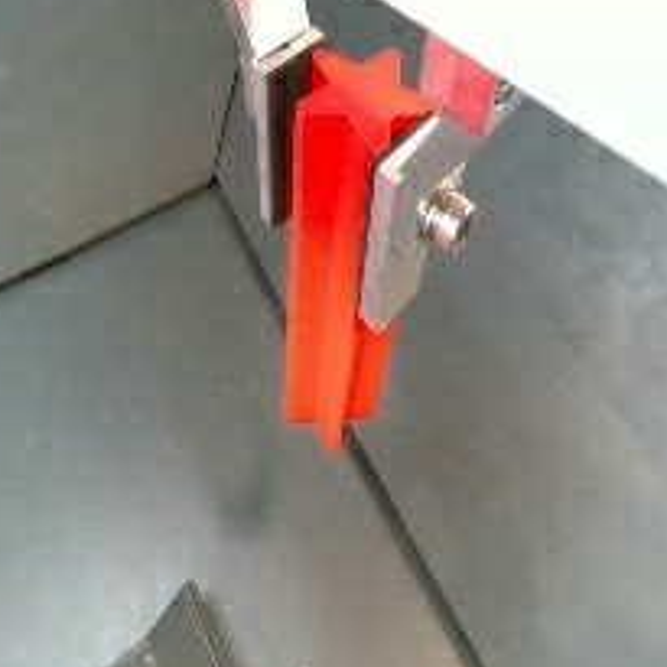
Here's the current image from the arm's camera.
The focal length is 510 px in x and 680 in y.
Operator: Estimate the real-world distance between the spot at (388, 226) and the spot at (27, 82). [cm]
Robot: 31.3 cm
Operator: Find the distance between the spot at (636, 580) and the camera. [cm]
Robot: 25.3 cm
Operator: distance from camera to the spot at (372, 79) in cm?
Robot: 13.2 cm
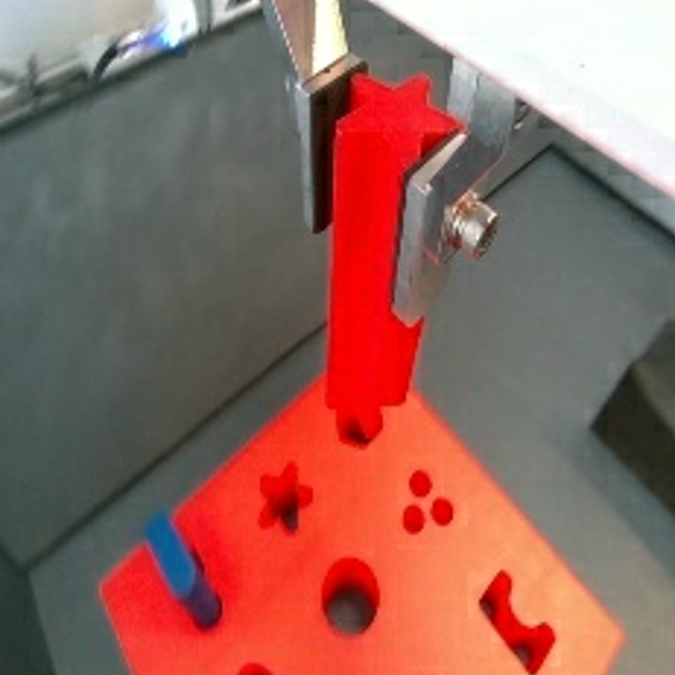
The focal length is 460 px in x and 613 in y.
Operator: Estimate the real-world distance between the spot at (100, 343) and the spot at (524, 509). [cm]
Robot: 34.6 cm
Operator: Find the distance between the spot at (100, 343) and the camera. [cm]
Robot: 35.4 cm
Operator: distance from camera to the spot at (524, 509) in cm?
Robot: 35.9 cm
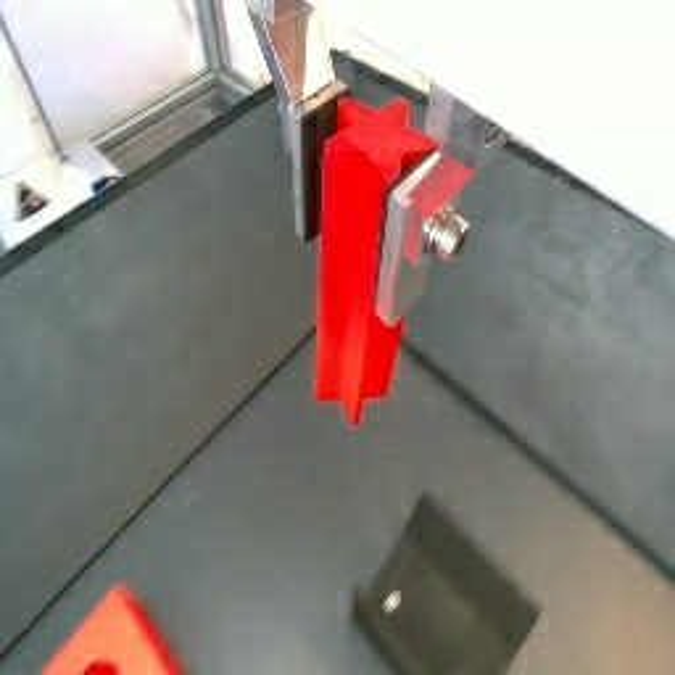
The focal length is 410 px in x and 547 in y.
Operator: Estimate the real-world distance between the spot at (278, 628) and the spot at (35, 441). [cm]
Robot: 25.7 cm
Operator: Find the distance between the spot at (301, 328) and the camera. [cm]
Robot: 52.1 cm
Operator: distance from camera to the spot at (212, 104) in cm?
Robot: 94.3 cm
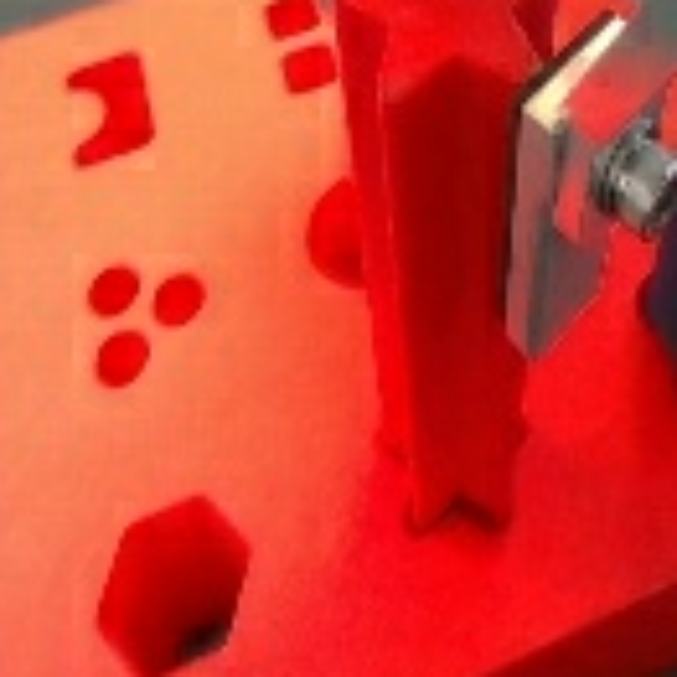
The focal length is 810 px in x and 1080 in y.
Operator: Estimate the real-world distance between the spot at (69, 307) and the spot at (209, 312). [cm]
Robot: 4.1 cm
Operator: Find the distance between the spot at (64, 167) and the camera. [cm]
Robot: 27.1 cm
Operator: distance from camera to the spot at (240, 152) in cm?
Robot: 26.4 cm
